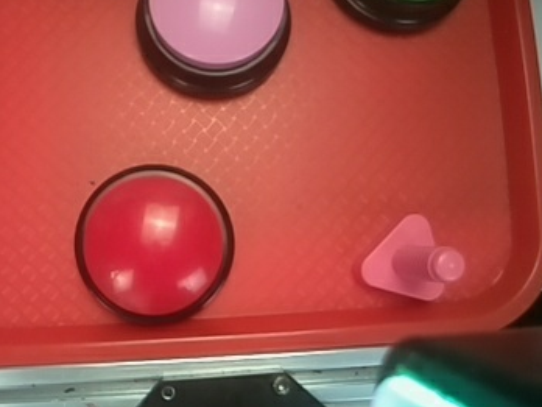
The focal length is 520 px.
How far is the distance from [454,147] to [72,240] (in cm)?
22.7

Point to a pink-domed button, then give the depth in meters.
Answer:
(214, 10), 0.263 meters

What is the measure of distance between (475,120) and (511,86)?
1.13 inches

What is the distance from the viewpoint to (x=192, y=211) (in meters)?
0.255

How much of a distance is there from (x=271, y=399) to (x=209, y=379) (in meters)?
0.034

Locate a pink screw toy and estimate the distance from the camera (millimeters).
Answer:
[416,262], 280 millimeters

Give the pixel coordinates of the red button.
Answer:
(154, 242)

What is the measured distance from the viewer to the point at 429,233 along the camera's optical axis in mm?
300

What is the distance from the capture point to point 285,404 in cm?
26.6

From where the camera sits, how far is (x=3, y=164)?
0.892 ft

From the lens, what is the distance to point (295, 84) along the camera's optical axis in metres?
0.305

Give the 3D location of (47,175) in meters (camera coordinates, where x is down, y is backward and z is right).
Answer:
(-0.017, -0.275, -0.124)

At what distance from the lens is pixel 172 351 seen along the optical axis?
26.8cm

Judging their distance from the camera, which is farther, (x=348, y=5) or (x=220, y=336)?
(x=348, y=5)

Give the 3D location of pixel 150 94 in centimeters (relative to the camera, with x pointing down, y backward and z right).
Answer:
(-6.3, -29.0, -6.8)

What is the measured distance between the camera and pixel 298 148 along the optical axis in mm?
301

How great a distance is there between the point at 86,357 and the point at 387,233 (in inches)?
7.17

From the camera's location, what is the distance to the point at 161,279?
9.74 inches
